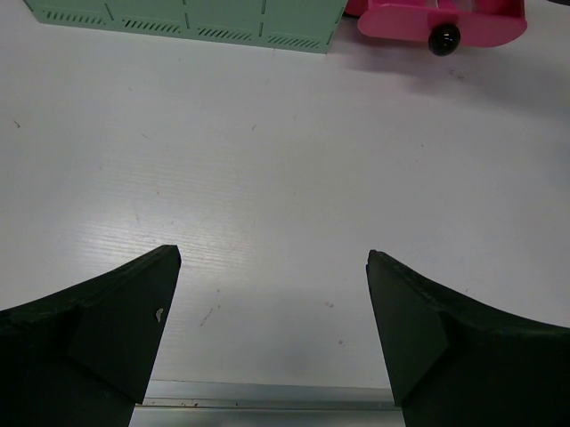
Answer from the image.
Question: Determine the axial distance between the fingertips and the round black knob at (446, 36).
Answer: about 27.8 cm

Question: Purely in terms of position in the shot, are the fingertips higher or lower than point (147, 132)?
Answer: lower

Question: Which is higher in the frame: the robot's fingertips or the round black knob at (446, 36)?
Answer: the round black knob at (446, 36)

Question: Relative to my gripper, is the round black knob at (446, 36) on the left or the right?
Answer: right

